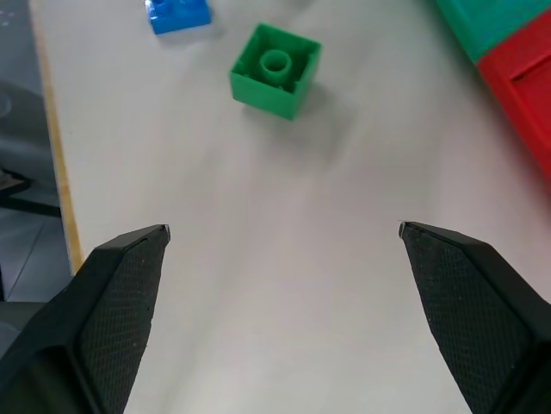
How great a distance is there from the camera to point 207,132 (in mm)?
171

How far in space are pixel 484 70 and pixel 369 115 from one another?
5.2 cm

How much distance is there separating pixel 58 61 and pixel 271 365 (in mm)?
194

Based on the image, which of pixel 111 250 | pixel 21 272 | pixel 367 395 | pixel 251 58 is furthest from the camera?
pixel 21 272

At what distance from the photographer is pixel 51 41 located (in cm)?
19.2

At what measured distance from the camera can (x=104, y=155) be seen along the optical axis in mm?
171

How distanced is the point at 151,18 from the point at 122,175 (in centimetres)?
8.7

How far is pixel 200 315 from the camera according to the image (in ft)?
0.472

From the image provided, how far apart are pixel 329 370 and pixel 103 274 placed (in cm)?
10.3

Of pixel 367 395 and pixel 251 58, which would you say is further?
pixel 251 58

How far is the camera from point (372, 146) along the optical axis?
16.5 centimetres

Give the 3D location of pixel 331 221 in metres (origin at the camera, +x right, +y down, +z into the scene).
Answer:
(0.028, 0.007, 0.155)

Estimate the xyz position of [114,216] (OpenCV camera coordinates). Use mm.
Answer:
(-73, 5, 160)

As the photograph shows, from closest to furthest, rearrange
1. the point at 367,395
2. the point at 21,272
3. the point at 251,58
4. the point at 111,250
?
the point at 111,250
the point at 367,395
the point at 251,58
the point at 21,272

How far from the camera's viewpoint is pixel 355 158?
16.4 cm

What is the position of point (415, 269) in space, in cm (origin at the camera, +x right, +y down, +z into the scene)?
(4.1, 1.8, 9.7)

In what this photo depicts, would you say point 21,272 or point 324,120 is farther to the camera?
point 21,272

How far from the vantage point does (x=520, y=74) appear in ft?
0.451

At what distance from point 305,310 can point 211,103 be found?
0.111 metres

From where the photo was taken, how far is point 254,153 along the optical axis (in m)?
0.167

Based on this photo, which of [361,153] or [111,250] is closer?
[111,250]

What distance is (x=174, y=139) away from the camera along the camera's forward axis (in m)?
0.171

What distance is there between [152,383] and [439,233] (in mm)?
121
